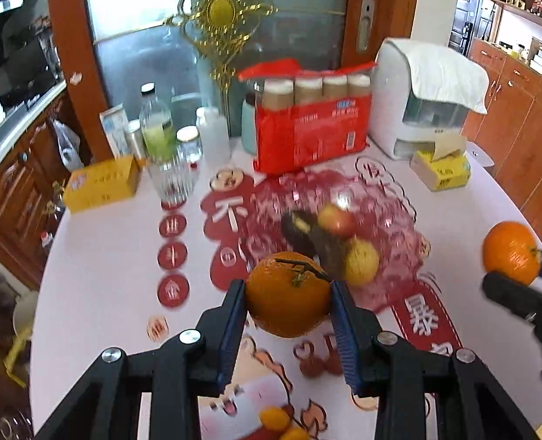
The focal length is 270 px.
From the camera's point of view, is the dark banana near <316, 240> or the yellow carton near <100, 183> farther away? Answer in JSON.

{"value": "yellow carton"}

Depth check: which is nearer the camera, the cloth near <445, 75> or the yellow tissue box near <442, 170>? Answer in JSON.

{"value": "cloth"}

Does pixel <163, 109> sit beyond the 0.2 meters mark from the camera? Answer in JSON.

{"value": true}

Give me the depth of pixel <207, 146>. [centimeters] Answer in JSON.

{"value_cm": 56}

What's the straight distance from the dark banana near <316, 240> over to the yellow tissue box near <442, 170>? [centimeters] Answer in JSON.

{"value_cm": 38}

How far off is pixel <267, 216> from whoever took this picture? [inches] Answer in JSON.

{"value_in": 17}

